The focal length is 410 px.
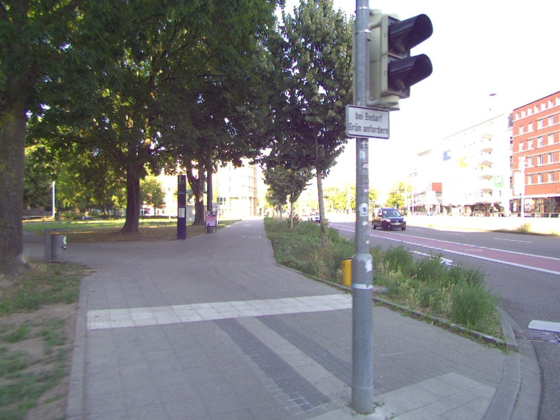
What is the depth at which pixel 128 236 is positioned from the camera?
719 inches

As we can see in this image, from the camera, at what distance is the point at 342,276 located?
8.28 metres

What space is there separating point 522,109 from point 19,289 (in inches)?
3571

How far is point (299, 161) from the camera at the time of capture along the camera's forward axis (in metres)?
12.5

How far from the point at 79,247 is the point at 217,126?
21.4 feet

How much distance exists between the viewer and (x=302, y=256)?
1161 centimetres

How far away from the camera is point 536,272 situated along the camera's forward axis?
33.7 feet

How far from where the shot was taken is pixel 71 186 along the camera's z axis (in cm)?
2726

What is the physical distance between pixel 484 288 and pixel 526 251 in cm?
748

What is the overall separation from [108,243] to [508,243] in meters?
16.1

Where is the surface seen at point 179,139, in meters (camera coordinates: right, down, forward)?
(-3.24, -2.17, 13.04)

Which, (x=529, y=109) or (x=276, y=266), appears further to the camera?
(x=529, y=109)

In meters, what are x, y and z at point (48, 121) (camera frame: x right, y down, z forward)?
(-4.61, -1.69, 7.94)

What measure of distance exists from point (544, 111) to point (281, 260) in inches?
3138

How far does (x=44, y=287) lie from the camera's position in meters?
6.74

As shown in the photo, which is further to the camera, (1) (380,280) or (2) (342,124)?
(2) (342,124)

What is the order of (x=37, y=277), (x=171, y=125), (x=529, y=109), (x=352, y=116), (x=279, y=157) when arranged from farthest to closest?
(x=529, y=109) > (x=171, y=125) > (x=279, y=157) > (x=37, y=277) > (x=352, y=116)

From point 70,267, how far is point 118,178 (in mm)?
21398

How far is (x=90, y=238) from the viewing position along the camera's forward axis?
17.0 m

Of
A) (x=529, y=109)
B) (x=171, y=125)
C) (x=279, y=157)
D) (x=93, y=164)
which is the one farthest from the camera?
(x=529, y=109)

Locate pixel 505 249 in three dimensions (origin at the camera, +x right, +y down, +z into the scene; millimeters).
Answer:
(8169, 1385, 15377)

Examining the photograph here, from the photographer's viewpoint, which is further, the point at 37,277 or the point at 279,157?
the point at 279,157

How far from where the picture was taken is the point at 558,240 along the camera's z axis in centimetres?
1843
